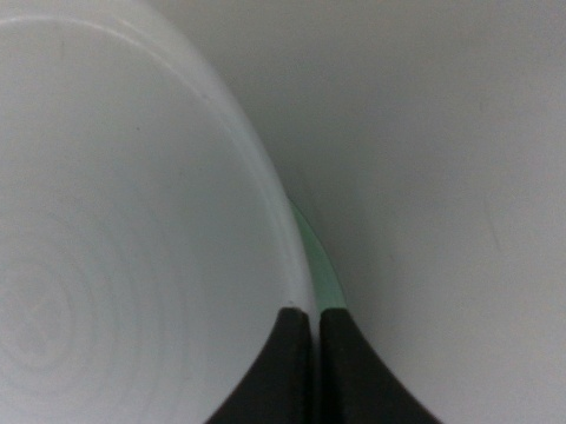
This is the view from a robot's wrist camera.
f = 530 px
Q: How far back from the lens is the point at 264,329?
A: 13.5cm or so.
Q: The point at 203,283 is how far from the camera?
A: Depth: 13.4cm.
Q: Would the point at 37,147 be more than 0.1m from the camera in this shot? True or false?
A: True.
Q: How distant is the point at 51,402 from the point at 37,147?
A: That's roughly 6.9cm.
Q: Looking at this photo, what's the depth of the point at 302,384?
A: It's roughly 8.7cm from the lens.
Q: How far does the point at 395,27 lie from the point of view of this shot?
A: Somewhere near 19.3cm.
